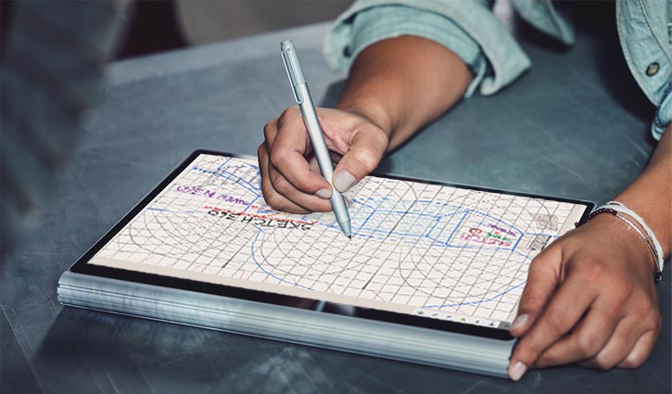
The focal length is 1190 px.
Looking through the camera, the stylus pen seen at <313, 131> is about 81.8 cm away.
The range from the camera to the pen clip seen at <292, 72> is 81.0 cm.
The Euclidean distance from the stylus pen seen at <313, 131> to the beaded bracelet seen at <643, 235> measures 23.1 cm.
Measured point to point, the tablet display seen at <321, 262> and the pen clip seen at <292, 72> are 14.1 cm apart.
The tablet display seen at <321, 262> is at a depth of 75.0 cm.
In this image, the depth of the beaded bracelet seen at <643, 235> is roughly 76.4 cm.
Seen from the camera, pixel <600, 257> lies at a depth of 71.7 cm.
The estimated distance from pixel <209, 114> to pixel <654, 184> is 38.8 cm.
